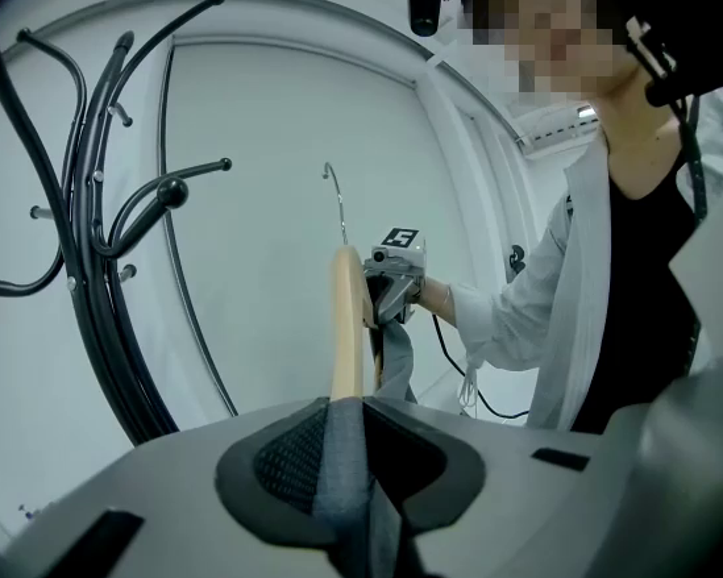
> Measure the point at 161,275 to the point at 314,181, straight line. Give it in millimeters. Number only.
597
> Need depth of the point at 294,235 from the camera. Give it in millimeters. Number only.
639
> From where the camera stands, is the point at 273,233 or the point at 487,278 closer?
point at 273,233
